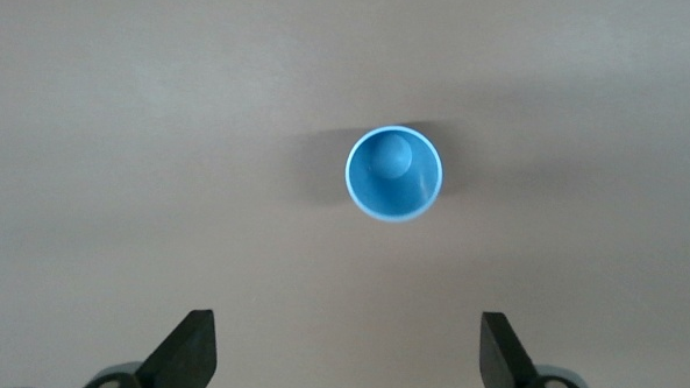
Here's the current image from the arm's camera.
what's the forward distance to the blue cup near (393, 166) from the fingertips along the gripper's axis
Approximately 30.6 centimetres.
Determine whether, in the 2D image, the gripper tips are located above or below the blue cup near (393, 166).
Below.
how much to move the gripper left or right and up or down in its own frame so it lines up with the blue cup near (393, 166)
Right: 2.8 centimetres / up: 3.8 centimetres.
